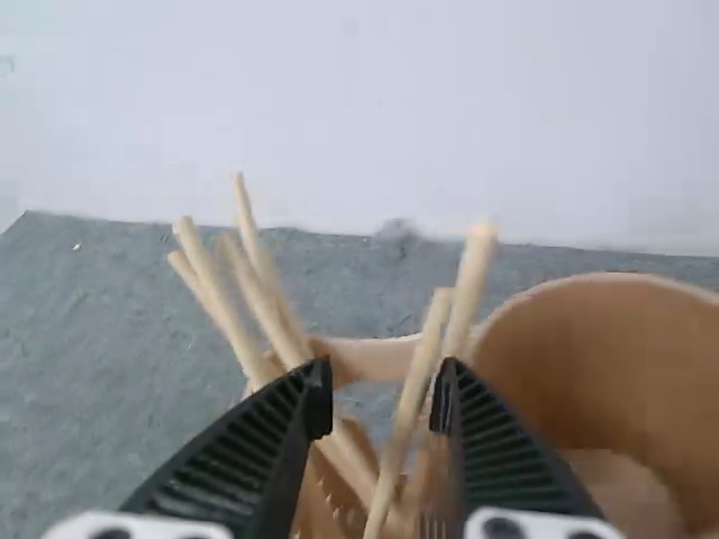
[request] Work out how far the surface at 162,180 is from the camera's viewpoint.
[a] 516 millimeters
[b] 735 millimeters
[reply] a
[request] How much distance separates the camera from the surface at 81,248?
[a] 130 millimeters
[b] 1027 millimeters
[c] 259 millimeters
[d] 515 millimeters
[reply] d
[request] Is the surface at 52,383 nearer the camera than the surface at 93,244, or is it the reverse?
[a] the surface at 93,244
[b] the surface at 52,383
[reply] b
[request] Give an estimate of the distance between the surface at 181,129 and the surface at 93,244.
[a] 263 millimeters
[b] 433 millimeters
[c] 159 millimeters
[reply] c
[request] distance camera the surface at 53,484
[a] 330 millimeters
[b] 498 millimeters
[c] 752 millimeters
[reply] a
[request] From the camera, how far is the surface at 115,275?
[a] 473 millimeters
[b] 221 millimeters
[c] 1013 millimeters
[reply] a
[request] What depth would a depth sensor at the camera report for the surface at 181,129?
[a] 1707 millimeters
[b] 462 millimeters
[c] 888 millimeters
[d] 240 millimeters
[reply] b
